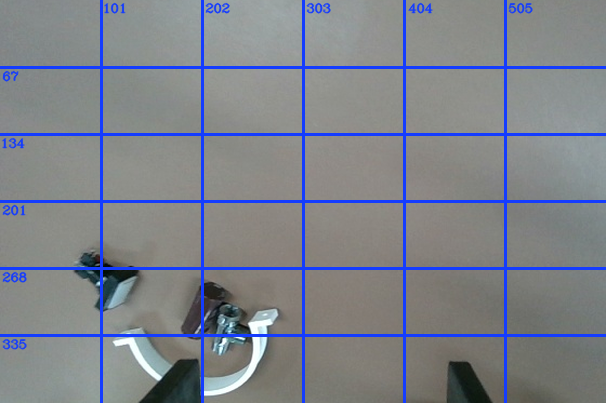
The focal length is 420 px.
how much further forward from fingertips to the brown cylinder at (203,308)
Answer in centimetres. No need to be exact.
Close to 29 centimeters.
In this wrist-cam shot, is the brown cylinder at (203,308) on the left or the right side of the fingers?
My answer: left.
